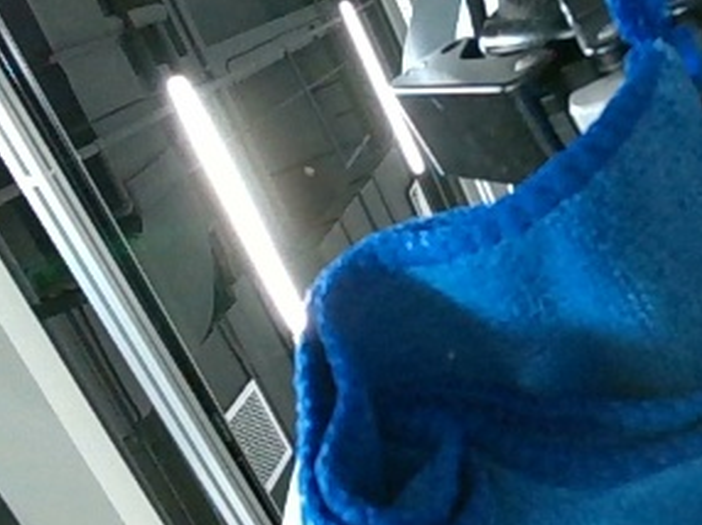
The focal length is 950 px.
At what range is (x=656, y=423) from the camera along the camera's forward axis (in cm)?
13.4

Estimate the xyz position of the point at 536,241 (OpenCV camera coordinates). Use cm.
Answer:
(2.5, -0.3, 12.9)

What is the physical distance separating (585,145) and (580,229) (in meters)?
0.01

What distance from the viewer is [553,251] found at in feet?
0.42

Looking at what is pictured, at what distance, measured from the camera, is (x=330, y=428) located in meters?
0.12

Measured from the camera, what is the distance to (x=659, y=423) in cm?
13.4

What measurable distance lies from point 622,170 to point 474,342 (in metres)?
0.03

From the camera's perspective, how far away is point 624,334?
0.13 meters

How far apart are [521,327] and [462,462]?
0.82 inches

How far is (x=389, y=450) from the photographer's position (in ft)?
0.42

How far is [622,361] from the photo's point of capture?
134 mm

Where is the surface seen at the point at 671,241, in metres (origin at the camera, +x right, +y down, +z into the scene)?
(0.046, -0.003, 0.132)

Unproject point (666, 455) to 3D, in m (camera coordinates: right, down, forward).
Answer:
(0.046, 0.028, 0.133)

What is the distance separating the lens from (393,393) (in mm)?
131

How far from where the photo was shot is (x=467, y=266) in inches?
5.11
